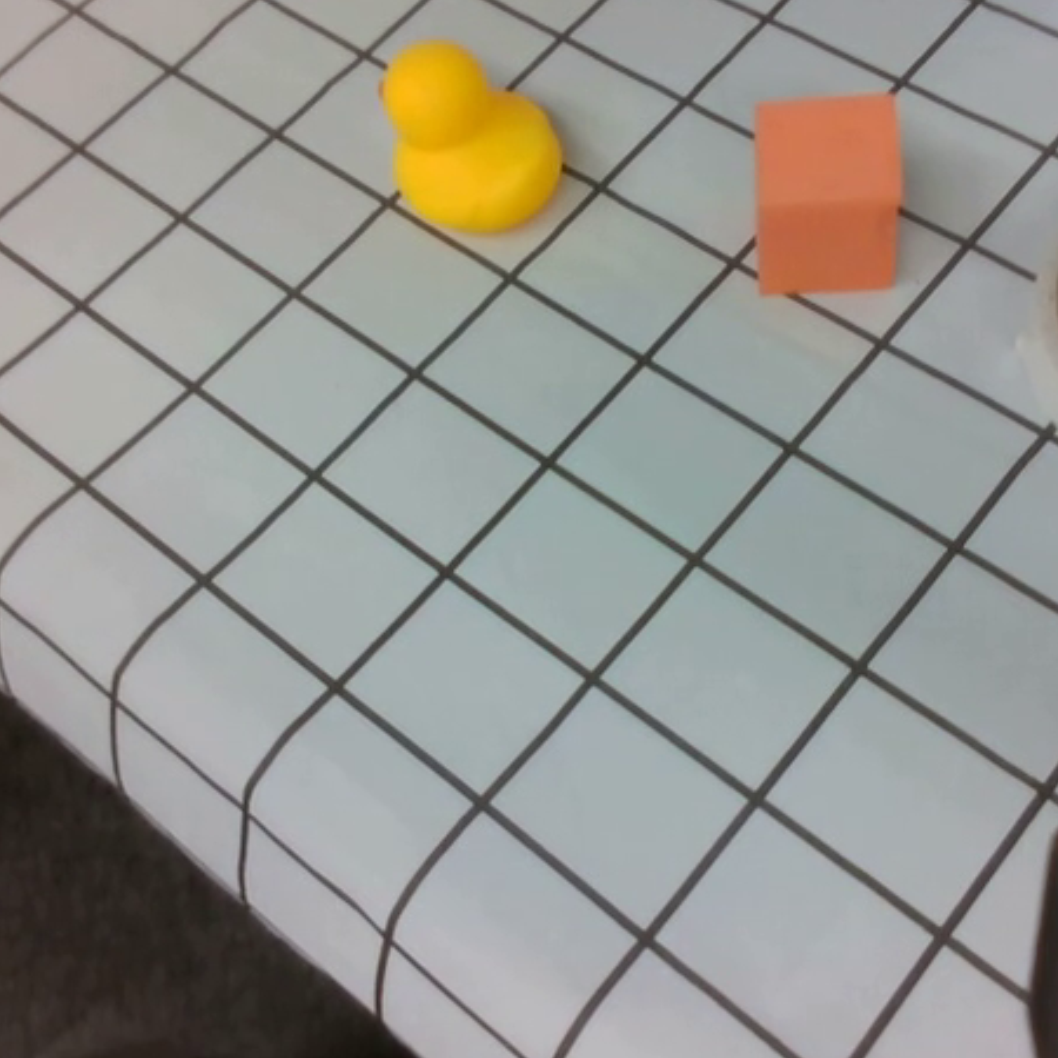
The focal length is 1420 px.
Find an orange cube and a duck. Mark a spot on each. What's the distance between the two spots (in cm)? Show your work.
Orange cube: pixel (828, 186), depth ≈ 35.5 cm
Duck: pixel (469, 142), depth ≈ 39.5 cm
Difference in the image plane ≈ 9.5 cm
Depth difference = 39.5 − 35.5 = 4.0 cm
Total distance = √(difference in the image plane² + depth difference²) = √(9.5² + 4.0²) = 10.3 cm
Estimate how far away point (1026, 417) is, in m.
0.36
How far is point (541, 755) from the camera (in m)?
0.33
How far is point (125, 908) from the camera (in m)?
1.17
